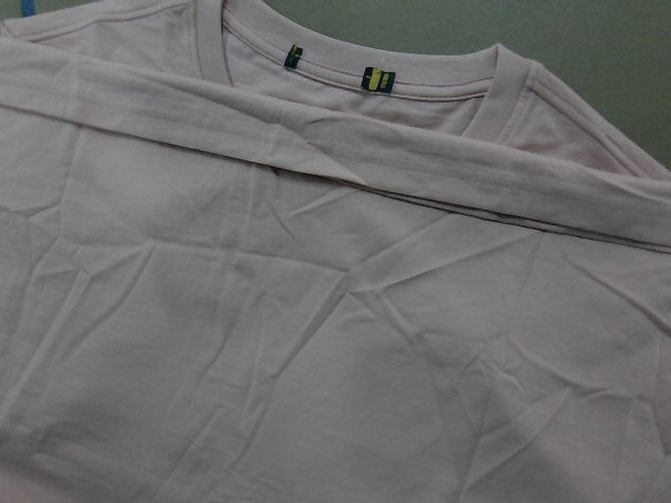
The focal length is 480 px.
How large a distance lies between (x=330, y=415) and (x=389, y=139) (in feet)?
0.513

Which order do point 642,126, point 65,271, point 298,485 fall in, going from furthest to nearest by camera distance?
point 65,271 > point 298,485 > point 642,126

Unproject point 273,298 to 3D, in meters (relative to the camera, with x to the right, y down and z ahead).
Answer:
(-0.036, 0.028, 0.277)

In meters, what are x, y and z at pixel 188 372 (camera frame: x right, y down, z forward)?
(-0.088, 0.073, 0.287)

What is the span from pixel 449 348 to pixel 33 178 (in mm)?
274

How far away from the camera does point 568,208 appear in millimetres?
246

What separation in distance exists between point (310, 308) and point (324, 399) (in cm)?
5.2

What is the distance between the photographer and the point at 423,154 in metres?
0.261

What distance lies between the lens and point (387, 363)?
0.266 metres

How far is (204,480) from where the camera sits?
0.287 m

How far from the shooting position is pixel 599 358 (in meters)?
0.246

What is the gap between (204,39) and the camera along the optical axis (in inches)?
11.00

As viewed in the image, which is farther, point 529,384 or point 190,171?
point 190,171

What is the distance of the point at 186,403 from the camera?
288mm

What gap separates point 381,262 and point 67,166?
20.3 cm

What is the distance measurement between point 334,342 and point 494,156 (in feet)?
0.432

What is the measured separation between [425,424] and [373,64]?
199 mm

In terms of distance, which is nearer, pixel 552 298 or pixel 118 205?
pixel 552 298

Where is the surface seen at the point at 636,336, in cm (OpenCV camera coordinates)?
(15.0, 4.4, 24.2)

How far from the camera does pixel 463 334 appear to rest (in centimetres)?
25.8

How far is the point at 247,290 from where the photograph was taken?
0.279 m

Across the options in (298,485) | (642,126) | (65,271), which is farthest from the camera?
(65,271)

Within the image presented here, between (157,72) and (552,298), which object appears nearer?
(552,298)
